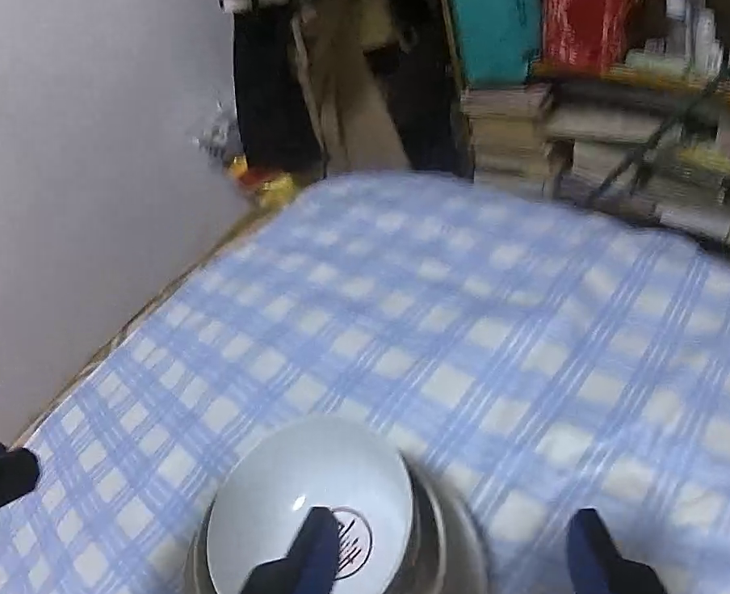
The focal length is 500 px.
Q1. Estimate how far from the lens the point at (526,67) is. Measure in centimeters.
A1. 94.6 cm

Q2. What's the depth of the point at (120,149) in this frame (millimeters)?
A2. 1119 mm

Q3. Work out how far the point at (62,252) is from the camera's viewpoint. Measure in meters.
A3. 1.084 m

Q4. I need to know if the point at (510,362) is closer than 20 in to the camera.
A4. yes

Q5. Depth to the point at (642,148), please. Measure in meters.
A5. 0.841 m

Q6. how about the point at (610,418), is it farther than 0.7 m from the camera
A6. no

